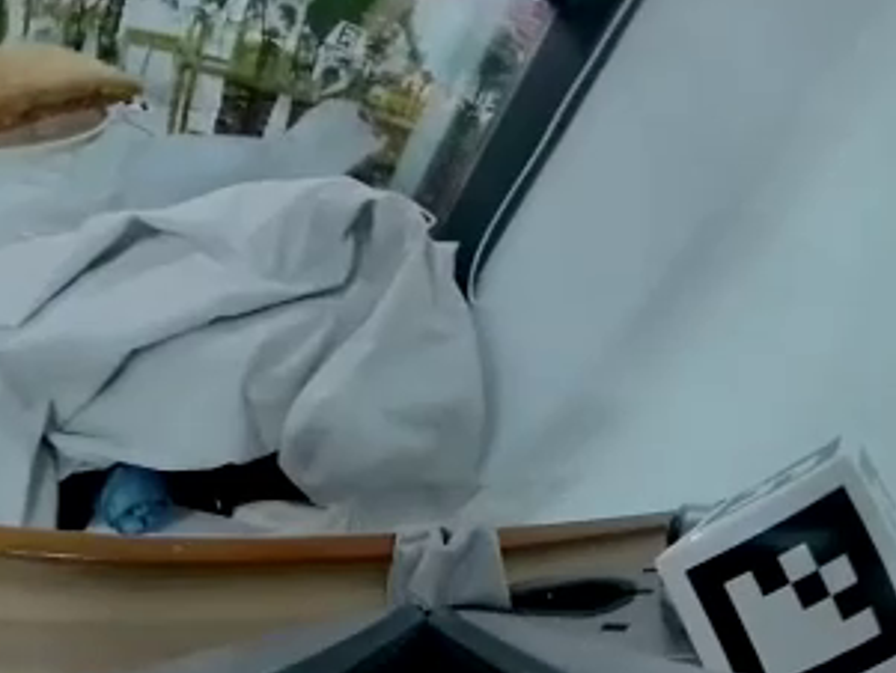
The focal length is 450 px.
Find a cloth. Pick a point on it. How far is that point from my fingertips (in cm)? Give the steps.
Where the fingertips would meet: at (442, 602), depth ~ 11.0 cm
Cloth: at (448, 561), depth ~ 21.5 cm
Forward = object depth - fingertip depth = 21.5 - 11.0 = 10.5 cm
Right of the fingertips ~ 1.0 cm
Down from the fingertips ~ 2.9 cm
Straight-line distance = sqrt(forward**2 + right**2 + down**2) = sqrt(10.5**2 + 1.0**2 + 2.9**2) = 10.9 cm
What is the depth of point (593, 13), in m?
0.397
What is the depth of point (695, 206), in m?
0.332
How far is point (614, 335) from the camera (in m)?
0.406
